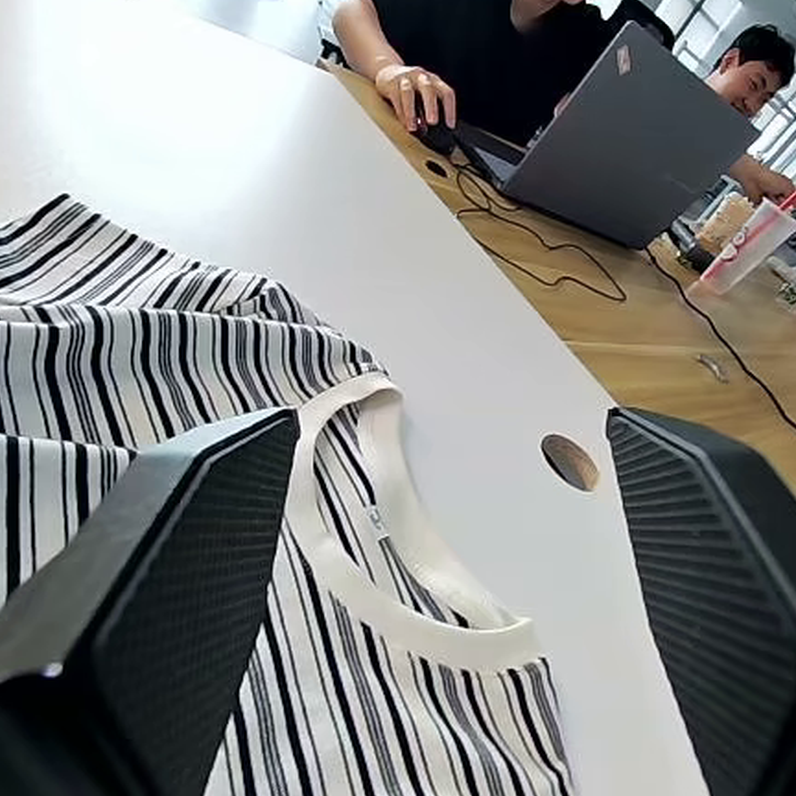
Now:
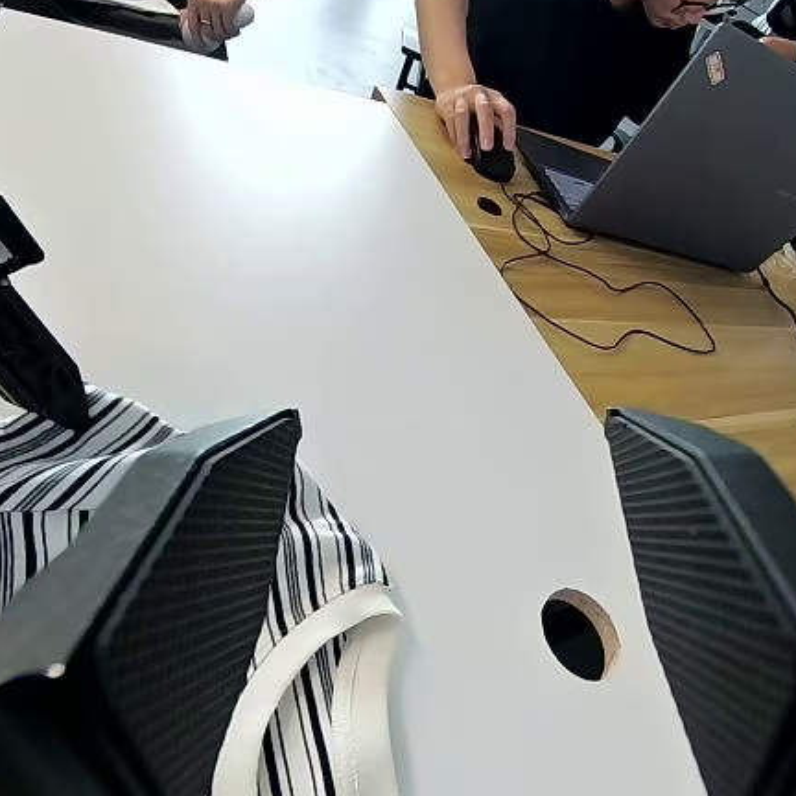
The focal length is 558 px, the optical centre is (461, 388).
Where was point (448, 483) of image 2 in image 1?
[453, 355]
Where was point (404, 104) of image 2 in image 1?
[344, 76]
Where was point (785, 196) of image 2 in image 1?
[672, 181]
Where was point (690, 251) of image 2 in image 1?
[597, 227]
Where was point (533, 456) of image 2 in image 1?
[511, 347]
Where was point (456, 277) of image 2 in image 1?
[422, 215]
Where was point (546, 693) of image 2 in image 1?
[555, 495]
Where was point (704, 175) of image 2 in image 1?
[612, 157]
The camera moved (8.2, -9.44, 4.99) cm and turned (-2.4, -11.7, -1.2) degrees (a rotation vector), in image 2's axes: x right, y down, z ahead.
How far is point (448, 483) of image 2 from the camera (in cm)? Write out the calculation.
Same point in image 1: (453, 355)
Lens distortion: small
Without the rotation = (453, 355) rotated by (2.4, 11.7, 1.2) degrees = (569, 332)
Parallax in y = 332 - 483 = -151 px
Pixels from centre = 332 - 388 = -56 px
Depth = (focal length * move down - pixels from centre * move ahead) / parallax = (558 * (-9.44) - (-56) * 4.99) / (-151) = (-5267.52 - (-279.44)) / (-151) = -4988.08 / (-151) = 33.0 cm
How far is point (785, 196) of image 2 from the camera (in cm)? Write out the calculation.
Same point in image 1: (672, 181)
Lens distortion: small
Without the rotation = (672, 181) rotated by (2.4, 11.7, 1.2) degrees = (826, 136)
Parallax in y = 136 - 196 = -60 px
Pixels from centre = 136 - 388 = -252 px
Depth = (focal length * move down - pixels from centre * move ahead) / parallax = (558 * (-9.44) - (-252) * 4.99) / (-60) = (-5267.52 - (-1257.48)) / (-60) = -4010.04 / (-60) = 66.8 cm
